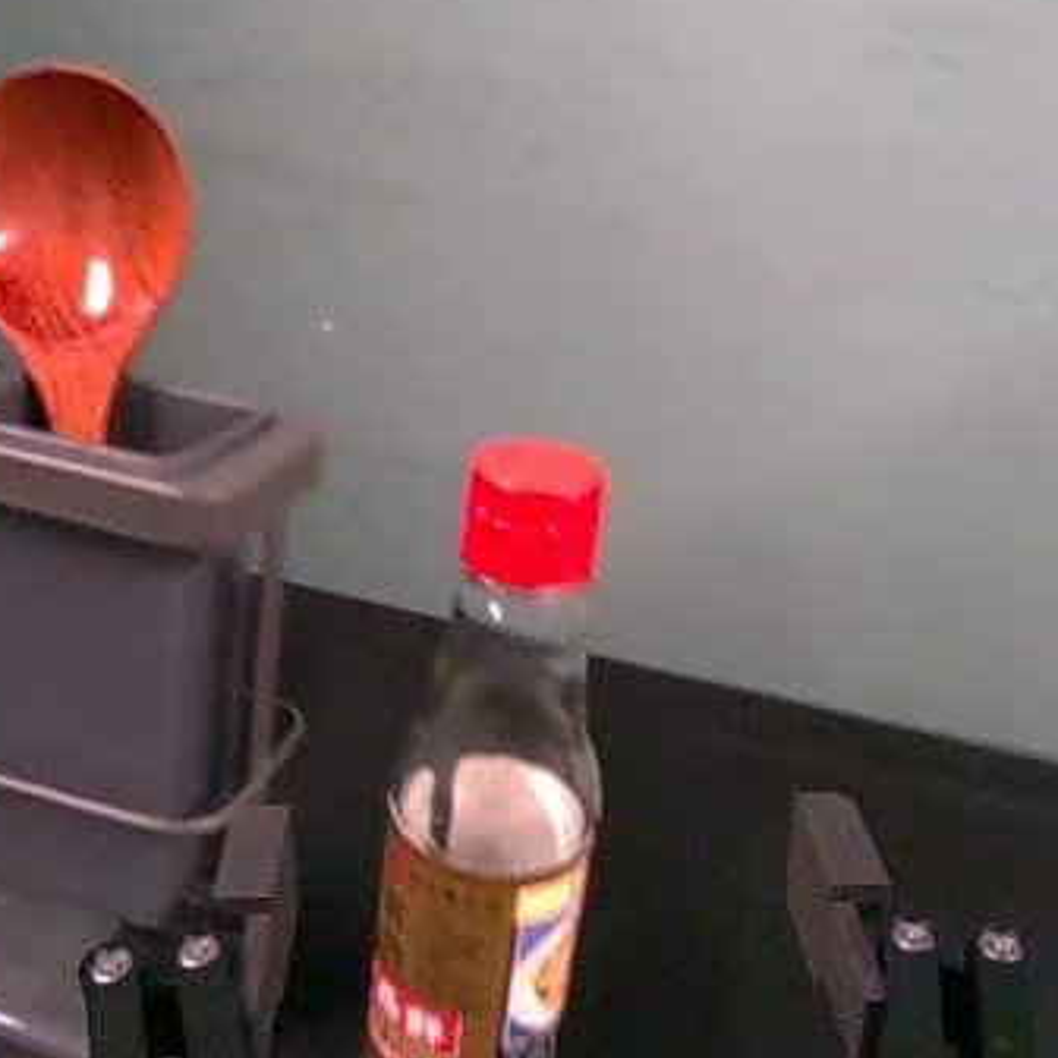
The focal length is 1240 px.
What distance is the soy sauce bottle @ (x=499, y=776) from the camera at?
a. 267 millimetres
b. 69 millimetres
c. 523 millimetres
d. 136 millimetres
a.
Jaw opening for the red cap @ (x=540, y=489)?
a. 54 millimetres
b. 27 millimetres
b.
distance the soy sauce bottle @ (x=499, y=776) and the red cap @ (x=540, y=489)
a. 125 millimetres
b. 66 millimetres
b.
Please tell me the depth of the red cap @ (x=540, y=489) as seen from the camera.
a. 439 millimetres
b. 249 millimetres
b.
